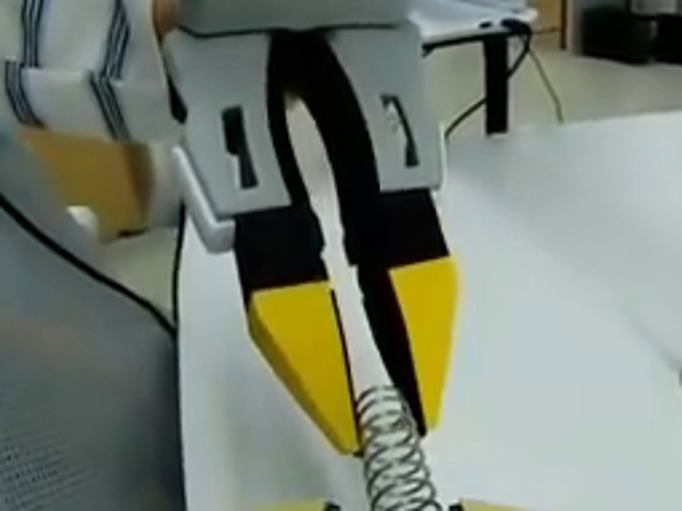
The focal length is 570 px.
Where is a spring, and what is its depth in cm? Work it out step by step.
Pixel: (405, 469)
Endpoints: (363, 482), (429, 469)
Apparent span = √((429 - 363)² + (482 - 469)²) = 67 px
Real span ≈ 1.7 cm
Depth = focal length × real span / apparent span = 570 × 1.7 / 67 = 14.5 cm
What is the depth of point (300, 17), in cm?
15.8
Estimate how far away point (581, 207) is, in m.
0.479
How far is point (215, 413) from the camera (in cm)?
29.3
